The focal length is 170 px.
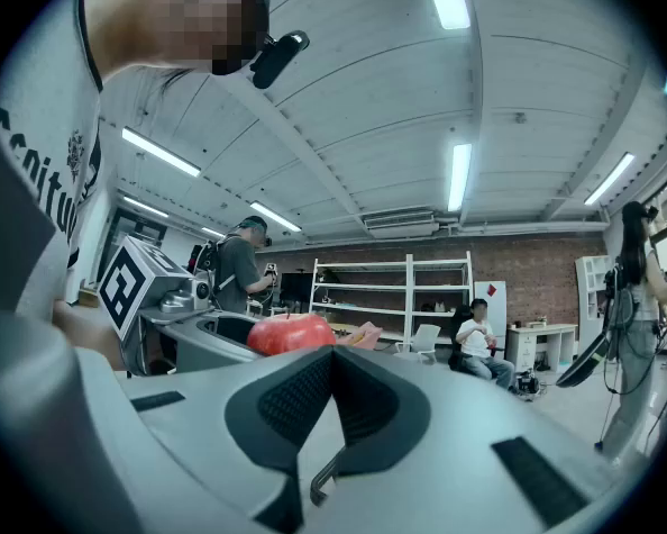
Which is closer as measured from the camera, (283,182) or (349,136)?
(349,136)

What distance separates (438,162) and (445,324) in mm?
2370

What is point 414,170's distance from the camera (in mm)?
1758

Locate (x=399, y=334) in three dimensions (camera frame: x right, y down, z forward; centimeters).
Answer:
(104.2, 108.3, 254.2)

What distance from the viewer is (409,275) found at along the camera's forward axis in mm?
2405

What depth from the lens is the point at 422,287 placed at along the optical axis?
2.312m

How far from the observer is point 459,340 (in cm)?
150.2

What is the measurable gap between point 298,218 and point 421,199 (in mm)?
2308

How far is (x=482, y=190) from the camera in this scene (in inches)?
70.54

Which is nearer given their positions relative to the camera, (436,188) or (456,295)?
(436,188)

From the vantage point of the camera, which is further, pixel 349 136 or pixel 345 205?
pixel 345 205

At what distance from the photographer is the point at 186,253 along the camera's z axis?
425.2 cm

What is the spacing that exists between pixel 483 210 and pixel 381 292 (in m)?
2.301

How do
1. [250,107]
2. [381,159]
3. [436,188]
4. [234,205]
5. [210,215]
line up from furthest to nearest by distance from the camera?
1. [210,215]
2. [234,205]
3. [436,188]
4. [381,159]
5. [250,107]

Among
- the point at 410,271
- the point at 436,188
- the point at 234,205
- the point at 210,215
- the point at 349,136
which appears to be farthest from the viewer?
the point at 210,215

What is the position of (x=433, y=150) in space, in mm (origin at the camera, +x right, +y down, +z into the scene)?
(1059, -1219, 1414)

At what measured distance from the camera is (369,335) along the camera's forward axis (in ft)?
4.919

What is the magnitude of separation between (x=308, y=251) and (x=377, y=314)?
230.5 centimetres

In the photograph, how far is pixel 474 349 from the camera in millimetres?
1386

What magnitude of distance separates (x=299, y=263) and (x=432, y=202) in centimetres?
328.2

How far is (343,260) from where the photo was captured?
3.743m

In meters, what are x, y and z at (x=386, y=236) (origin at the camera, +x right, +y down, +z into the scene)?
(1.006, -0.567, 3.102)

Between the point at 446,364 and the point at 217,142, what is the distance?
13.394 ft
